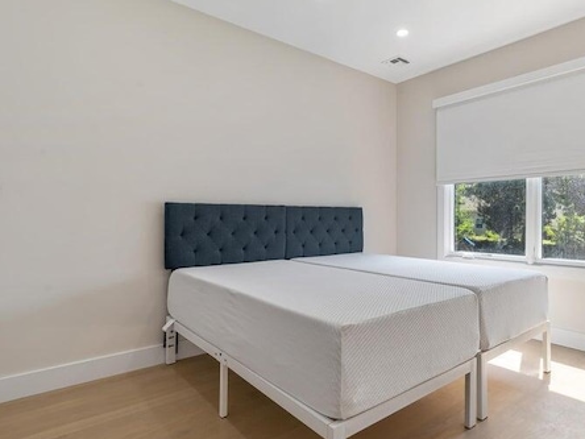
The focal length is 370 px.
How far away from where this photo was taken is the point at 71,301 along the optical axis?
2.52 meters

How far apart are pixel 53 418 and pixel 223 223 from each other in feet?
5.02

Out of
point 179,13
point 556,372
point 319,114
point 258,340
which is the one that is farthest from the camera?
point 319,114

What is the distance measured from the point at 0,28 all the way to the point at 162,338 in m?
2.15

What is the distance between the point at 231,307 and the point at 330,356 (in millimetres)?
795

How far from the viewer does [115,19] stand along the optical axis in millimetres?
2644

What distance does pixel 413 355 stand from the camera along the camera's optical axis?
4.85 ft

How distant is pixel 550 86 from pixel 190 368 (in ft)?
11.8

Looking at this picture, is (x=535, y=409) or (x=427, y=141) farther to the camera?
(x=427, y=141)

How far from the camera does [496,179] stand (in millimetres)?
3266

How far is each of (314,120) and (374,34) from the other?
0.94m

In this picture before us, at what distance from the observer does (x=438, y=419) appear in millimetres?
1855

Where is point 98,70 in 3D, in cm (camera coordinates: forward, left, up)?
(259, 126, 98)

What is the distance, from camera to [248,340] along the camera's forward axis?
5.80ft

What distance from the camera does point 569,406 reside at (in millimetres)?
1893

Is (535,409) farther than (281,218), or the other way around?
(281,218)

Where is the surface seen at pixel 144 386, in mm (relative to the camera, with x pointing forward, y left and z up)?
(2435, 909, -1049)

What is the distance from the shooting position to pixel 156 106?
2.78 meters

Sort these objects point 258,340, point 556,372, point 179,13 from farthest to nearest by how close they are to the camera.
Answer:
point 179,13 → point 556,372 → point 258,340

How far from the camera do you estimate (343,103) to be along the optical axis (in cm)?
384

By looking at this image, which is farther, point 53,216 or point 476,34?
point 476,34

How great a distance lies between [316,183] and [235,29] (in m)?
1.51

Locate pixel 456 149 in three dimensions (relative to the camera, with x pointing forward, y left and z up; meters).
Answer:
(3.59, -1.69, 0.72)
